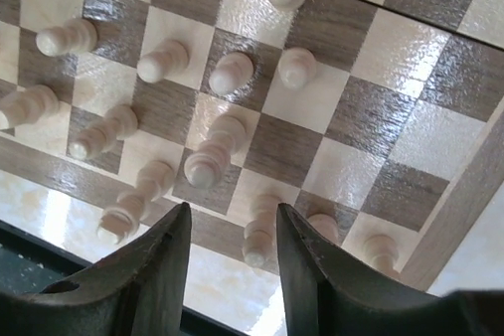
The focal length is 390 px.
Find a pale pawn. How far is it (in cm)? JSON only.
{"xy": [96, 139], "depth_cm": 16.2}
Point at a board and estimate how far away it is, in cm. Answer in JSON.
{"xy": [379, 146], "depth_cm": 17.6}
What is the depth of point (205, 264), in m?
0.254
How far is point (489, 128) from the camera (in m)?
0.164
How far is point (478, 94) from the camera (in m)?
0.160
